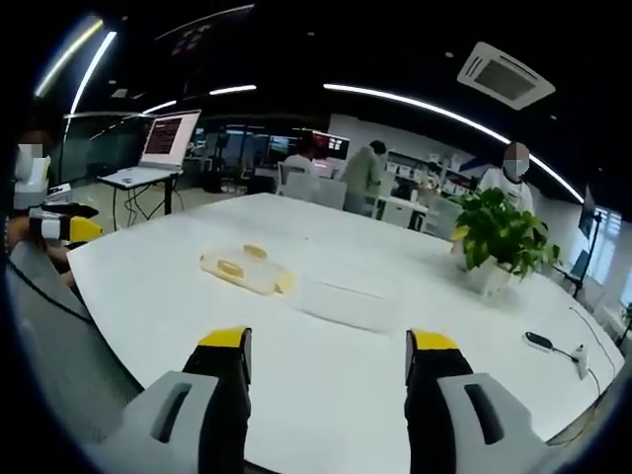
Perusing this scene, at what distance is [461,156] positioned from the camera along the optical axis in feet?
13.757

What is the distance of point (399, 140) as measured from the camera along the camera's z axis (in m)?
4.433

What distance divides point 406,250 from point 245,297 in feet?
2.131

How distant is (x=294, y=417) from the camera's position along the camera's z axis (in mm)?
159

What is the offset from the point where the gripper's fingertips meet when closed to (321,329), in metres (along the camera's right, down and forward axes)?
(-0.015, 0.084, 0.179)

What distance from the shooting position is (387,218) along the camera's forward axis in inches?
122.66

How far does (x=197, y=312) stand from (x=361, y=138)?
5.112 m

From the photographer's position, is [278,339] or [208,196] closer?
[278,339]

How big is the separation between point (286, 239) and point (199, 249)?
0.267 metres

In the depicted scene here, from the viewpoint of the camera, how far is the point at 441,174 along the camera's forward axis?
4468 mm

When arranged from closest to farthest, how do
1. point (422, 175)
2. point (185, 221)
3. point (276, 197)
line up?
point (185, 221) < point (276, 197) < point (422, 175)

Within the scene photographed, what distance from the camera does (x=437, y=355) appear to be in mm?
72

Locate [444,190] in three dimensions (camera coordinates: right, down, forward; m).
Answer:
(3.062, -1.280, 4.546)

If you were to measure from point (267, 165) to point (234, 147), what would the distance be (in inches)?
40.42

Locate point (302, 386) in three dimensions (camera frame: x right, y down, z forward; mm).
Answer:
(-25, 172, 201)

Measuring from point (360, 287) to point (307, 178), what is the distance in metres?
1.296

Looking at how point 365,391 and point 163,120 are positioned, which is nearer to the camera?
point 365,391

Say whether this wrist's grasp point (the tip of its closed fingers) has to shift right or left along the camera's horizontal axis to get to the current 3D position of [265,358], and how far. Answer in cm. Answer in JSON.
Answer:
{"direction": "left", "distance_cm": 8.6}

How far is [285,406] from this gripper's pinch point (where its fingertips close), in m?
0.141

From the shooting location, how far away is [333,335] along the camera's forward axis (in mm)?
299

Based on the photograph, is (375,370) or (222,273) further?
(222,273)

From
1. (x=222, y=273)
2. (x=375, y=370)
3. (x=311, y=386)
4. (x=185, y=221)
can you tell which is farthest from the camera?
(x=185, y=221)

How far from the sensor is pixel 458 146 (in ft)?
13.577

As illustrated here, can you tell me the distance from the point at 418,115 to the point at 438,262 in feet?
16.607

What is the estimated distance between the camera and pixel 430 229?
2.646 m

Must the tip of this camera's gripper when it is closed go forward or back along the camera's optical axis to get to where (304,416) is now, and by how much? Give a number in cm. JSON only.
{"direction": "forward", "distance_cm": 3.5}

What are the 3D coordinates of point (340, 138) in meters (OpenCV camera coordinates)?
(0.296, -1.850, 3.467)
